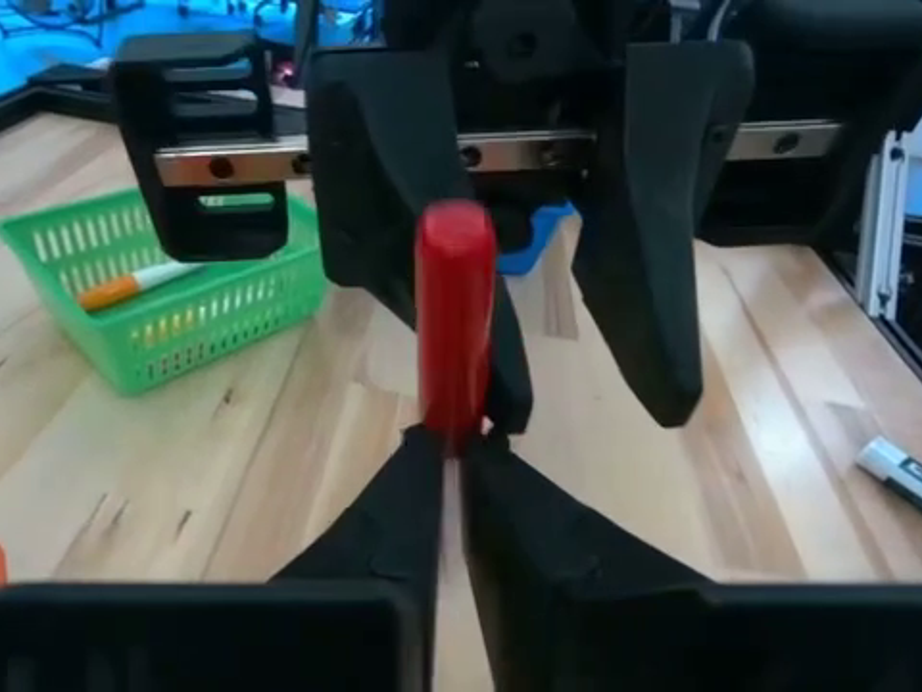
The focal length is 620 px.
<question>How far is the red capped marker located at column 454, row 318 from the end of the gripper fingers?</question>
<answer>About 0.035 m from the red capped marker located at column 454, row 318.</answer>
